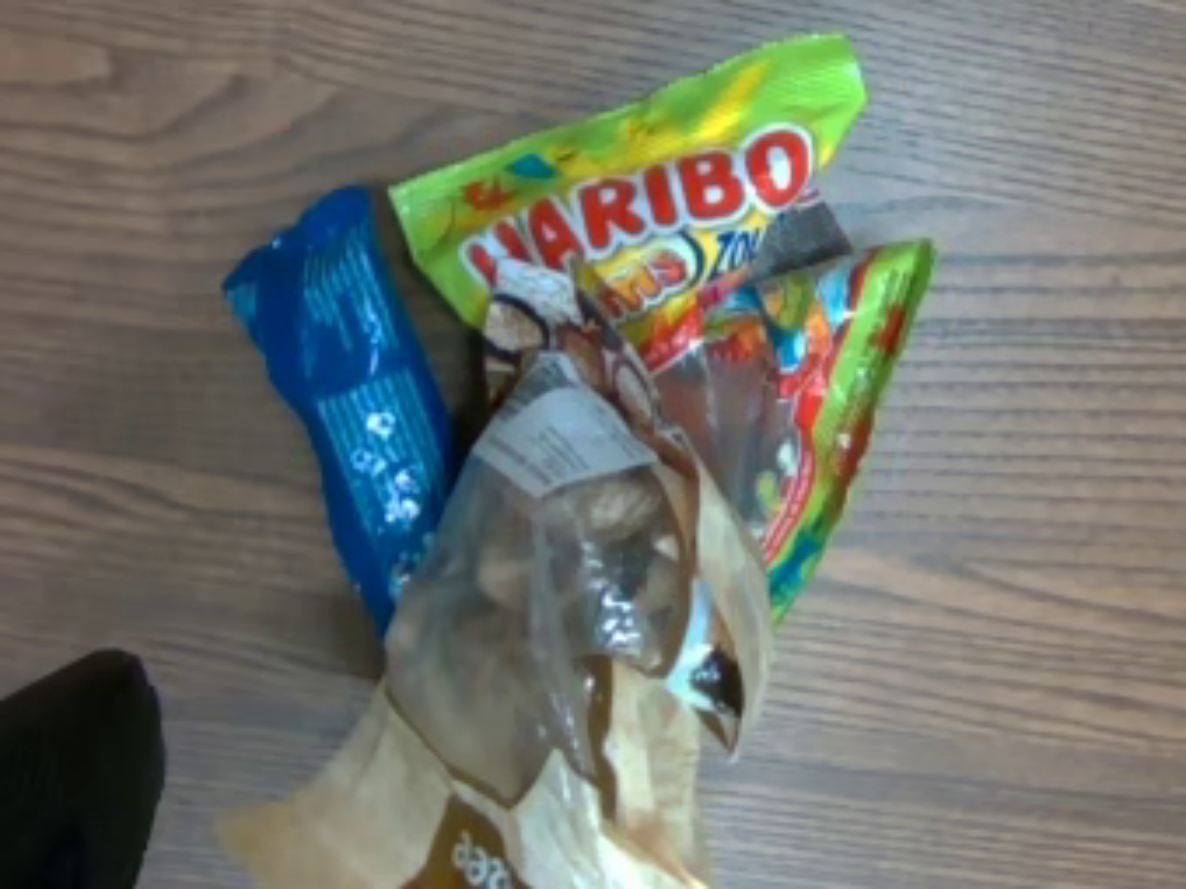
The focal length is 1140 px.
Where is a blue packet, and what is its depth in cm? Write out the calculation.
Pixel: (313, 299)
Edges: (307, 429), (433, 385)
Apparent span = √((433 − 307)² + (429 − 385)²) = 133 px
Physical span ≈ 3.6 cm
Distance = focal length × physical span ÷ apparent span = 1140 × 3.6 ÷ 133 = 30.9 cm
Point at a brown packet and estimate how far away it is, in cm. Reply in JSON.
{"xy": [495, 824], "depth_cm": 27.1}
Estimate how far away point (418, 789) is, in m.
0.289
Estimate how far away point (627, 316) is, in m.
0.308
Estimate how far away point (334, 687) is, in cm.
35.7
